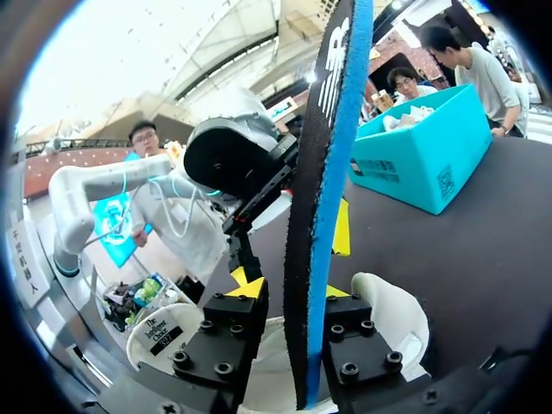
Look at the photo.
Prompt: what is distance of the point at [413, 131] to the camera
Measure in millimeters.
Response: 175 mm

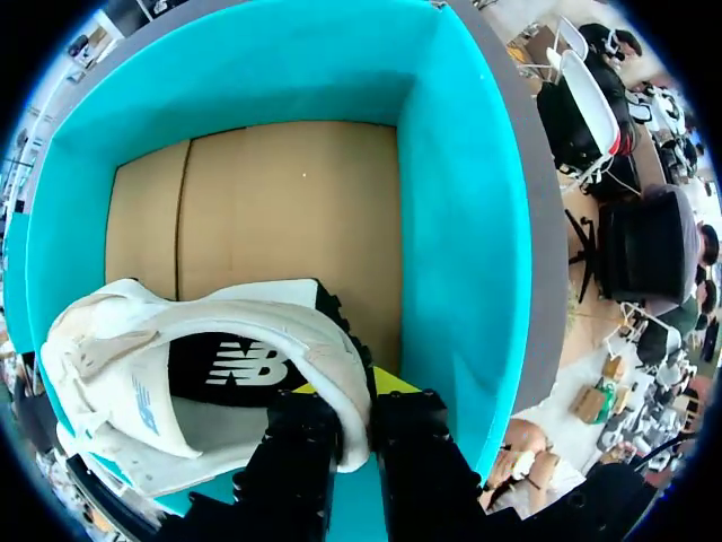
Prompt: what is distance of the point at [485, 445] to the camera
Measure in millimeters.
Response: 71 mm

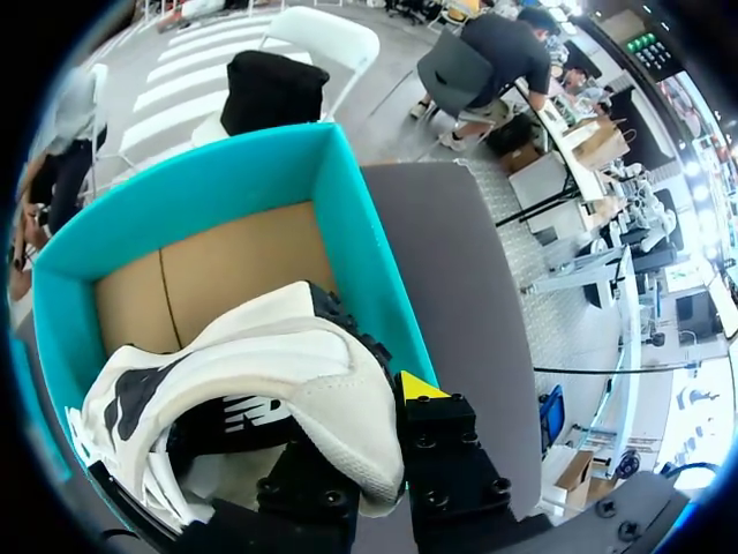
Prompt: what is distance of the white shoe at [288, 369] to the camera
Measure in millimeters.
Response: 68 mm

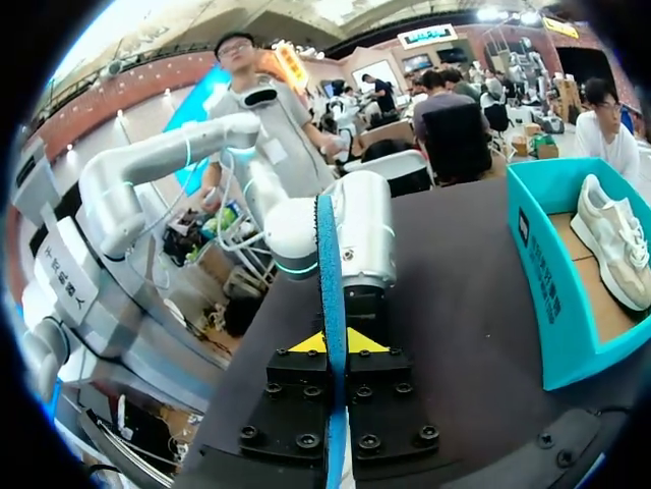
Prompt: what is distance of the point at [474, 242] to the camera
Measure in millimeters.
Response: 390 mm

